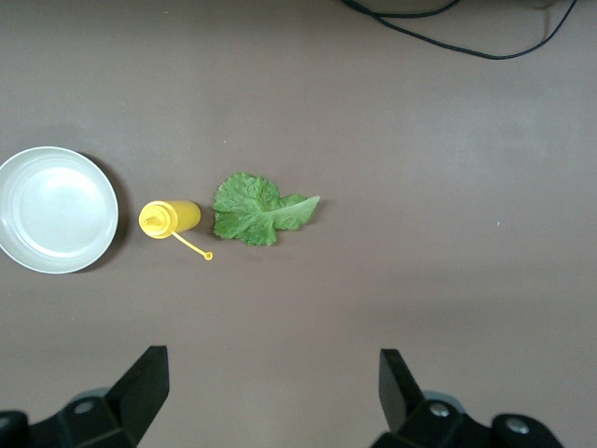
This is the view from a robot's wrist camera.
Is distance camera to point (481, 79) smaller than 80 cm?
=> yes
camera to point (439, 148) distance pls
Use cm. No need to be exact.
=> about 60 cm
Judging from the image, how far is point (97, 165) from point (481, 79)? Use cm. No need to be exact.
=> about 64 cm
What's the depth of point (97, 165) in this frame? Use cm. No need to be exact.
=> about 58 cm
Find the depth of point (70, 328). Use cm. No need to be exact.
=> about 60 cm
